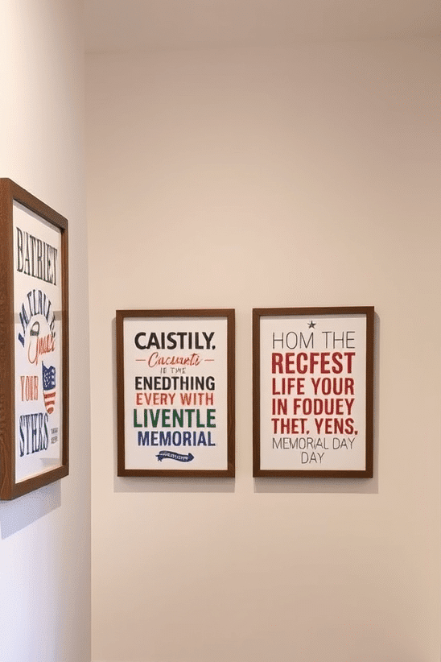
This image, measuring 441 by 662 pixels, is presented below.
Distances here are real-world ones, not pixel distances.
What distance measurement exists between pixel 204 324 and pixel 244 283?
0.77ft

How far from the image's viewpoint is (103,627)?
3909mm

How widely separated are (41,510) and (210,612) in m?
1.74

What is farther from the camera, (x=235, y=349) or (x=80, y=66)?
(x=235, y=349)

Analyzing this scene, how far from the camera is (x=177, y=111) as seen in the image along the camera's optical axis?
155 inches

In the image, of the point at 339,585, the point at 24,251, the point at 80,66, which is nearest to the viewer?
the point at 24,251

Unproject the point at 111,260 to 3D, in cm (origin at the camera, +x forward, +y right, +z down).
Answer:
(396, -45, -29)

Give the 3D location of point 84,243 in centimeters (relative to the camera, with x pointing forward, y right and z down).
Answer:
(288, -41, -26)

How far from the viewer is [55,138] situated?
8.34 ft

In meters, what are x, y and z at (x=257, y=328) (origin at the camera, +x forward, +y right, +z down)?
(3.87, 0.15, -0.01)

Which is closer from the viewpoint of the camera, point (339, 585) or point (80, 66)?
point (80, 66)

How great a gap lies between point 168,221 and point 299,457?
3.61 ft

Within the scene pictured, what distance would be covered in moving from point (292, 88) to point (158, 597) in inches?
84.4

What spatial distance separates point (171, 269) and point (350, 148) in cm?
87

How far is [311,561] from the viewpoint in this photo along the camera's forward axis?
384 cm

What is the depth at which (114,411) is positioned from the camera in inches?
156

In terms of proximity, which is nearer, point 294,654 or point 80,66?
point 80,66

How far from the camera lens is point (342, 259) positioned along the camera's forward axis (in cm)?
387

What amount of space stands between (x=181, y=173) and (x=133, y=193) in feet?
0.71

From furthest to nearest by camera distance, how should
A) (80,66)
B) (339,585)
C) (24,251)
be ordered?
(339,585)
(80,66)
(24,251)

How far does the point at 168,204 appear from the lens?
3.94 m

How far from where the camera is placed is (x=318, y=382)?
3855 mm

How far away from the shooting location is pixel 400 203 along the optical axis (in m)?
3.86
